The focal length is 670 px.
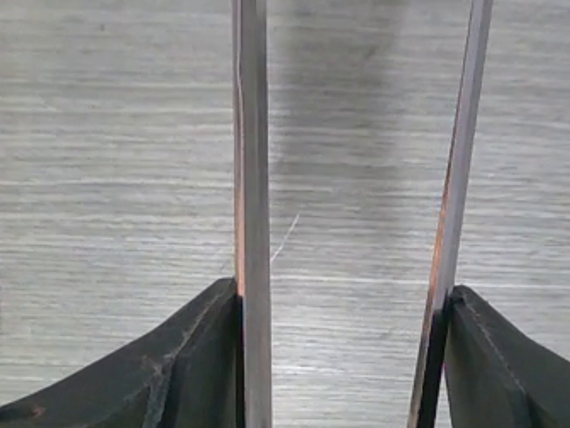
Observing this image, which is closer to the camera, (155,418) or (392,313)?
(155,418)

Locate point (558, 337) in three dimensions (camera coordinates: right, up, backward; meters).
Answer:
(0.100, -0.045, -0.232)

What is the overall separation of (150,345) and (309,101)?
0.132 meters

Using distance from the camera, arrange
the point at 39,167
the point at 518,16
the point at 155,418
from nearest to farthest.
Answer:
1. the point at 155,418
2. the point at 518,16
3. the point at 39,167

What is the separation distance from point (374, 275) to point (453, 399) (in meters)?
0.106

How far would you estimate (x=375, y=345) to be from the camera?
0.239 metres

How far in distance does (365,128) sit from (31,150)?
4.42 inches

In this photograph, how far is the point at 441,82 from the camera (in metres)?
0.215

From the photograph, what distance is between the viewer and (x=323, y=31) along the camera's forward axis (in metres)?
0.214

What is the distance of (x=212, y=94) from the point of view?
0.222 meters

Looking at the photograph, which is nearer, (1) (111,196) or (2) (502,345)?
(2) (502,345)

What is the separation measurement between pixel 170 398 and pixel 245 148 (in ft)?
0.475

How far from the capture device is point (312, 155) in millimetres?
224

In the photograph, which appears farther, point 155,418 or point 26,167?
point 26,167

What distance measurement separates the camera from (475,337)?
106mm

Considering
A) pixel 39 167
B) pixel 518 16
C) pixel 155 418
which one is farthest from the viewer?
pixel 39 167

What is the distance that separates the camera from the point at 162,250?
0.778 feet

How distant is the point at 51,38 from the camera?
0.222m

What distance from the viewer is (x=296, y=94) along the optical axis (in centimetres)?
22.0

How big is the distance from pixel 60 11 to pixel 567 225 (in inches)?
7.20

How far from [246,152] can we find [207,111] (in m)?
0.018

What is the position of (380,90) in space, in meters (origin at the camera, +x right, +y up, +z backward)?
(0.032, 0.041, -0.217)

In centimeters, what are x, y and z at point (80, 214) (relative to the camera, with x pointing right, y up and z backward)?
(-6.9, 0.0, -23.6)
